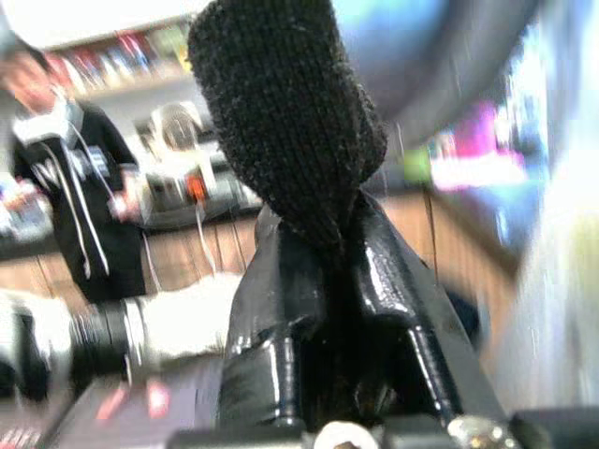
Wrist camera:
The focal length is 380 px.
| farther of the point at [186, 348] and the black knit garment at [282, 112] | the point at [186, 348] |
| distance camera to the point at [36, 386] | 0.256 m |
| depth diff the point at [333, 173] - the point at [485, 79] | -0.221 m |
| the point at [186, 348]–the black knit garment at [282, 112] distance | 0.284 m |
